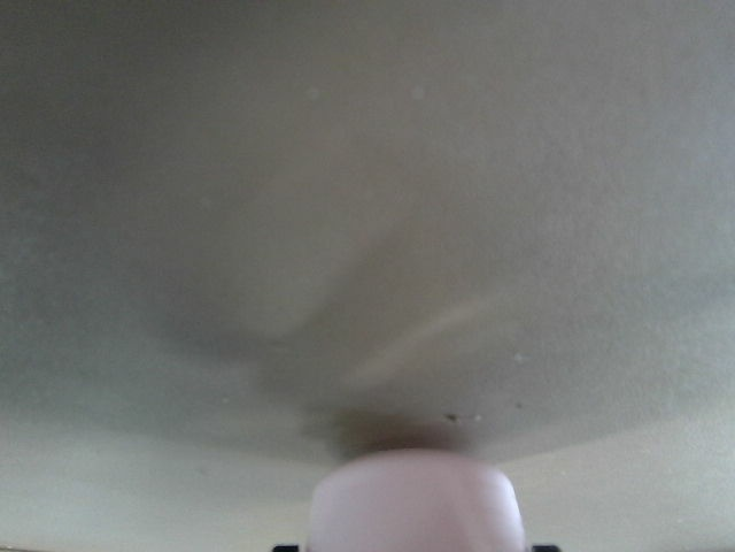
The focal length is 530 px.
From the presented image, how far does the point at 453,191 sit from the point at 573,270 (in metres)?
0.027

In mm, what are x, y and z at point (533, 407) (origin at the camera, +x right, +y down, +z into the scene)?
(40, 33, 130)

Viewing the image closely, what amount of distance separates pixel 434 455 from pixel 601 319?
5.7cm

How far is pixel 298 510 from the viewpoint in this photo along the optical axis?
0.738 feet

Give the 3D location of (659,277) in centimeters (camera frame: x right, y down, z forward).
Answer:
(4.6, 0.1, 8.5)

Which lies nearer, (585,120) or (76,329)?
(585,120)

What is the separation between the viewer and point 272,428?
14.3cm

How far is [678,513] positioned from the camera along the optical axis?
229mm

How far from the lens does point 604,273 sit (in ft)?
0.275

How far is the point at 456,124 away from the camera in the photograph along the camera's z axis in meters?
0.060

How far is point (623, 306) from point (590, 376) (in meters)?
0.029

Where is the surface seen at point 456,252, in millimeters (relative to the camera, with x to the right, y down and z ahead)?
(13, -3, 80)

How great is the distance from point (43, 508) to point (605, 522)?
25.1 centimetres

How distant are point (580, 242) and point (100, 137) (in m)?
0.065

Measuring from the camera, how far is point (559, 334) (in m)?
0.100

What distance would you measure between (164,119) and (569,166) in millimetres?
48

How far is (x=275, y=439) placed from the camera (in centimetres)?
15.1

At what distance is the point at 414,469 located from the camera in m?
0.126

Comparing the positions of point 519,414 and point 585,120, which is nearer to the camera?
point 585,120

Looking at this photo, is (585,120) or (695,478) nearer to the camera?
(585,120)

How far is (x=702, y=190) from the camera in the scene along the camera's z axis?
0.225 feet

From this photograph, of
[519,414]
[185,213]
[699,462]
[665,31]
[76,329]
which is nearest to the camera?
[665,31]

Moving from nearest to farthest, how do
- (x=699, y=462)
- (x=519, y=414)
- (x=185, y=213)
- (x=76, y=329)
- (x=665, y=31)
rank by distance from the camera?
(x=665, y=31) < (x=185, y=213) < (x=76, y=329) < (x=519, y=414) < (x=699, y=462)
